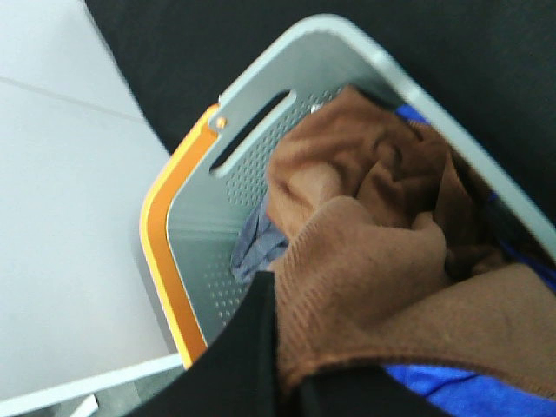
Check whether the distance from the camera to the spot at column 25, row 277 is below 24 centimetres. True or false?
Answer:
False
Measure how far the perforated laundry basket at column 187, row 252 and the spot at column 25, row 277 are from each other. Use cm. Digits only.
Answer:
14.2
Need to know if the spot at column 61, row 143 is further from the camera than the perforated laundry basket at column 187, row 252. True or false?
Answer:
True
Which is nearer to us in this shot, the spot at column 354, row 99 or the spot at column 235, row 270?
Answer:
spot at column 354, row 99
Estimate how far from the lens the spot at column 221, row 388 is. Use cm. Digits only.
Answer:
6.5
In this picture, how far from the camera is the spot at column 416, row 34? Use cm. Digits only.
Answer:
46.7
how far away is the spot at column 221, row 388 from the spot at column 416, row 34
Use cm. Digits only.
Answer:
47.5
distance the spot at column 235, row 270 and the spot at column 354, row 99
Use cm. Digits only.
Answer:
21.6
